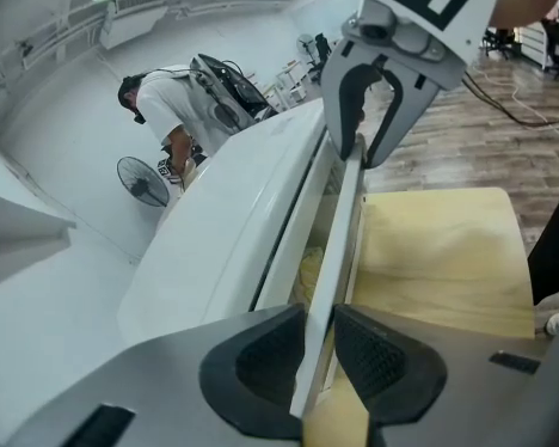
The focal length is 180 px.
- What is the distance between the camera and the handle near (x=341, y=227)? Roughly is fine.
- Approx. 12 centimetres
- Estimate the distance from the camera to pixel (x=215, y=175). Roughly is fine.
- Approx. 24 centimetres
- Please tell me the depth of pixel (x=391, y=274) as seen from the camera. Roughly is fine.
- Approx. 29 centimetres
